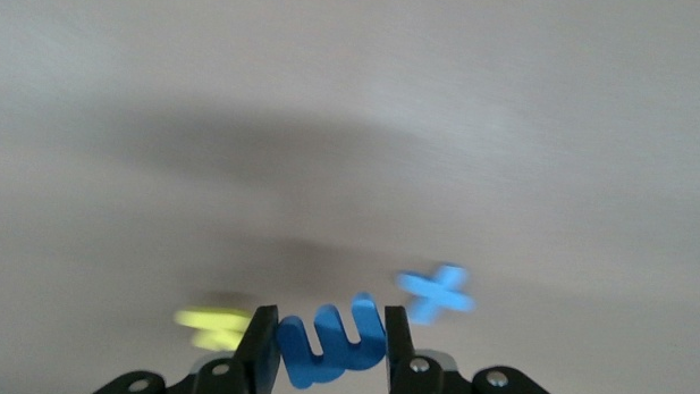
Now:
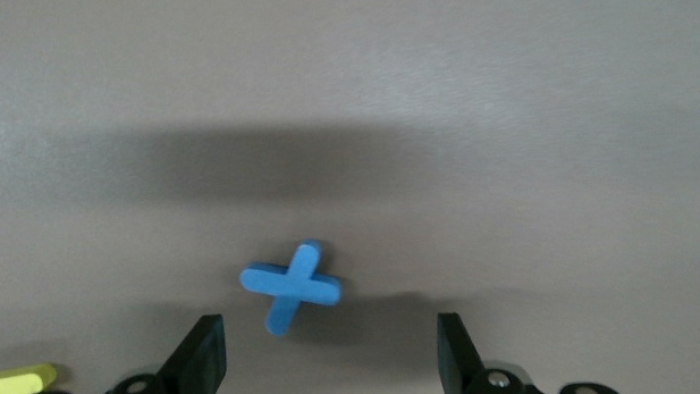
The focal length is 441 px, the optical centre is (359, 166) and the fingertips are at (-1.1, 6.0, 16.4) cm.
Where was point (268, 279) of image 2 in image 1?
[416, 284]
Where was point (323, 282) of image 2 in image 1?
[456, 294]
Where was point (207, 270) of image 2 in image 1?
[370, 266]
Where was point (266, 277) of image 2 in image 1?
[415, 282]
